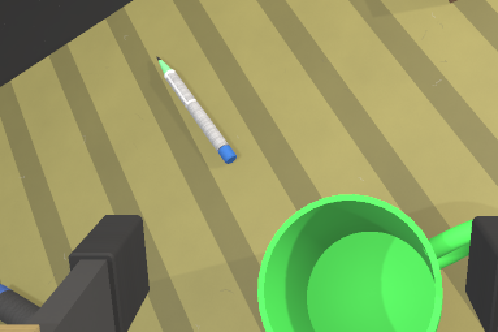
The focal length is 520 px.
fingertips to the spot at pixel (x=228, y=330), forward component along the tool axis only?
Around 16 centimeters forward.
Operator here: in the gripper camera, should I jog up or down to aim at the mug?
Down from the camera's view.
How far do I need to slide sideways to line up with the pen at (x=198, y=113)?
Approximately 8 centimeters left.
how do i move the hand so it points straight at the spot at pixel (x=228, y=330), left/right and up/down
Shift it 5 centimeters left and 14 centimeters down.
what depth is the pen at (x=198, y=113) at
Approximately 37 centimeters.
